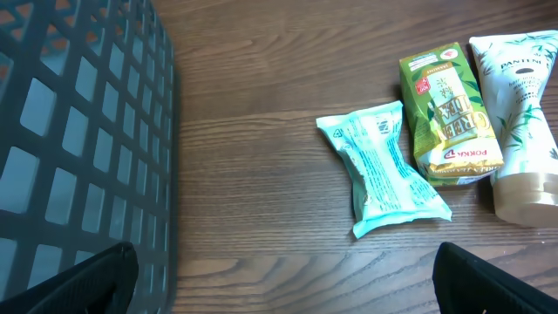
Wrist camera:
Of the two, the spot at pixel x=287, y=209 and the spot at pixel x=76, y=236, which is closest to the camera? The spot at pixel x=76, y=236 is in front.
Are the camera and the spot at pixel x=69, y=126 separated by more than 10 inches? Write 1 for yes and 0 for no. 0
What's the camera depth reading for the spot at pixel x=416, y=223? Roughly 10.3 inches from the viewpoint.
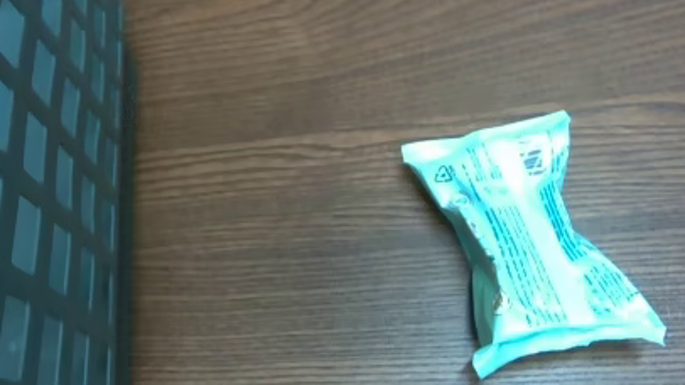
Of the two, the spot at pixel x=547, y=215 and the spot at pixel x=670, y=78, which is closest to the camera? The spot at pixel x=547, y=215 is in front.
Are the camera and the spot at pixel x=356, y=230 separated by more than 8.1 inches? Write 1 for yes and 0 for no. 1
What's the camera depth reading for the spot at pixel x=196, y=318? Roughly 11.4 inches from the viewpoint.
